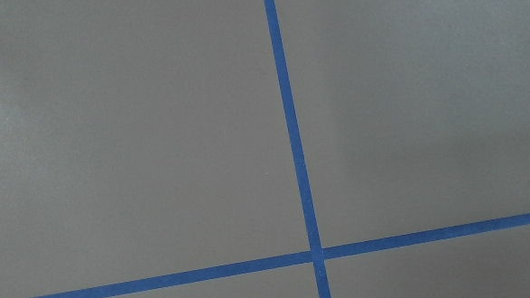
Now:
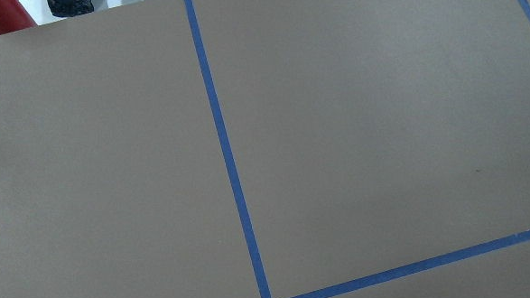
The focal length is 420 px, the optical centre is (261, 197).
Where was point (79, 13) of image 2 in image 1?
out of view
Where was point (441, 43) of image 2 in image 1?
out of view
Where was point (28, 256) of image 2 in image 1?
[41, 166]
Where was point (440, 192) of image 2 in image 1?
[523, 144]
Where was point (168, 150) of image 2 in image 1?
[212, 60]
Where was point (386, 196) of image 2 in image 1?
[462, 141]
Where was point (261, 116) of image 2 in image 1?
[325, 33]
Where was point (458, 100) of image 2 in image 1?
out of view
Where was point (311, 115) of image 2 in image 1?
[384, 37]
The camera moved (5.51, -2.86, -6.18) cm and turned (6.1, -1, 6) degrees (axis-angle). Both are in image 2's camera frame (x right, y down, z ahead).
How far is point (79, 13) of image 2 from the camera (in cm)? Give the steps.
In image 1: out of view, so can't triangulate
Depth ~ 61.9 cm
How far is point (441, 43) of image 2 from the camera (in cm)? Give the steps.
In image 1: out of view, so can't triangulate
Depth ~ 50.3 cm
